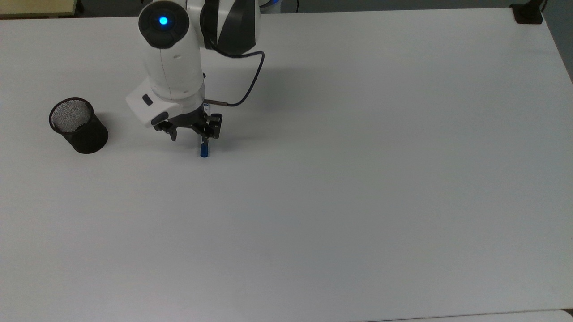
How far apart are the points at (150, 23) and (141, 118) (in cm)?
16.9
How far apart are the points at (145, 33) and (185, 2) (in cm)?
9.6
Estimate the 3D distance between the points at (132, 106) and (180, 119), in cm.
8.9
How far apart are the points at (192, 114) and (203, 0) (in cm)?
19.9
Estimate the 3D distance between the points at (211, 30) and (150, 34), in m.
0.110
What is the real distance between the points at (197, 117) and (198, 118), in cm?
0.9
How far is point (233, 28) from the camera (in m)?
0.617
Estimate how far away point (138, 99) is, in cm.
65.9
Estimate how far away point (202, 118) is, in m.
0.764
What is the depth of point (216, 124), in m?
0.776
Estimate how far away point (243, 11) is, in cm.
61.3
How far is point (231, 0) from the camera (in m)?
0.615
